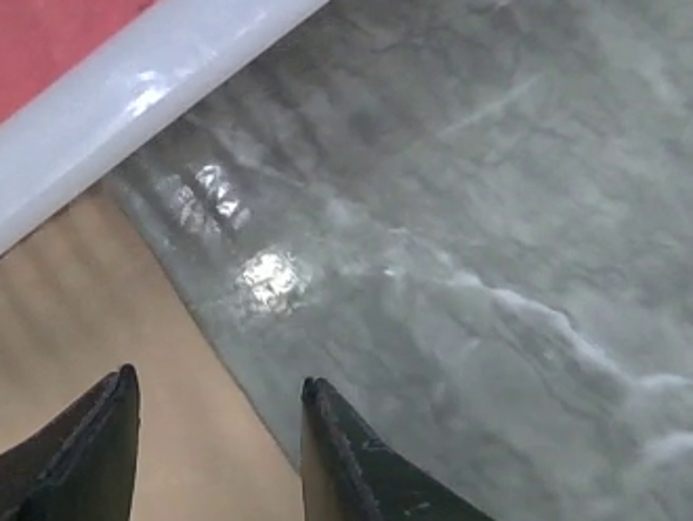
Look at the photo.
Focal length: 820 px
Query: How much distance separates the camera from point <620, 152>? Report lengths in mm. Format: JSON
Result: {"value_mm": 215}
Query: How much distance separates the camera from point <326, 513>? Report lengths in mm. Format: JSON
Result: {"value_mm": 106}
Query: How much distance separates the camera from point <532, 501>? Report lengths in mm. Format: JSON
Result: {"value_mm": 207}
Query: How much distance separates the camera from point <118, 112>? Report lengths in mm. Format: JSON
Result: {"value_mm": 104}
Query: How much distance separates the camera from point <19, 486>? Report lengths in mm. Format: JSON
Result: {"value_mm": 87}
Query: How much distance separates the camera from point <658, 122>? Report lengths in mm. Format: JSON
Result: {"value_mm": 217}
